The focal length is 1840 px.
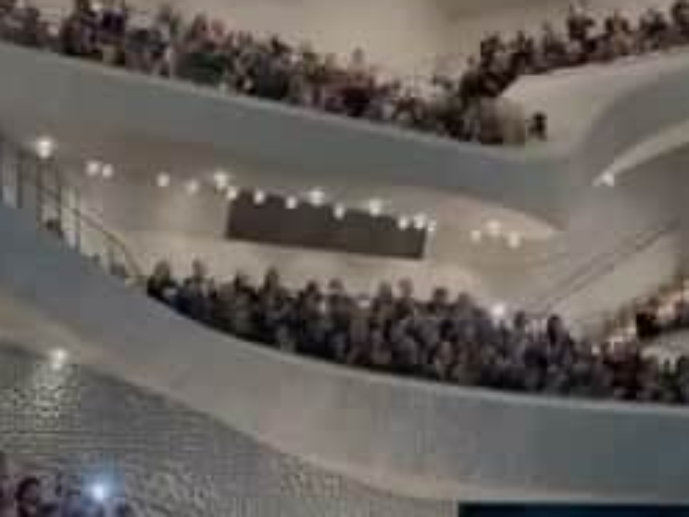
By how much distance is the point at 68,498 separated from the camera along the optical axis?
12.1 meters

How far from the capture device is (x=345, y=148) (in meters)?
17.3

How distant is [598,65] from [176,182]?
514cm

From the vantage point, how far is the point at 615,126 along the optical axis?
19.7m

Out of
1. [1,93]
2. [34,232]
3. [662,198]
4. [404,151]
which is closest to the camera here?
[34,232]

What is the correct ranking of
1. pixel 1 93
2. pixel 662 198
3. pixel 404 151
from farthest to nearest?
pixel 662 198 → pixel 404 151 → pixel 1 93

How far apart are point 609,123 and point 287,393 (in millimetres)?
6081

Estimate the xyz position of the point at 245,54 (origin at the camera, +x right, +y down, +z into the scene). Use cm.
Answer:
(-92, -189, 1722)

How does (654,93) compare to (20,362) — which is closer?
(20,362)

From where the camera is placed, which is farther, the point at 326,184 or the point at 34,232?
the point at 326,184

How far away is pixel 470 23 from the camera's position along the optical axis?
23.2m

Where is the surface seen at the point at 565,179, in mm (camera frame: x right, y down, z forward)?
(2252, -804, 18872)

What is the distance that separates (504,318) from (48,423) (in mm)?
6130

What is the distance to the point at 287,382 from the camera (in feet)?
49.7

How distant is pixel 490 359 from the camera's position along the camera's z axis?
16318 mm

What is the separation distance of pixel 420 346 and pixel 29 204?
361 centimetres

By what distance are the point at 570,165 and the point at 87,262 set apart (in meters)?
7.48

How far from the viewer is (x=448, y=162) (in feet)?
59.0

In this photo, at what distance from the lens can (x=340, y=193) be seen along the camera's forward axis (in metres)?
18.3

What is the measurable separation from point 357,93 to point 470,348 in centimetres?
302

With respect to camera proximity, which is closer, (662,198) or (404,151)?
(404,151)

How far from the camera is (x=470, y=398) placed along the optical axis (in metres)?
15.8

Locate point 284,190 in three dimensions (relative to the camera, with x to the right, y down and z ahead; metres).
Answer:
(-0.59, -0.67, 18.18)
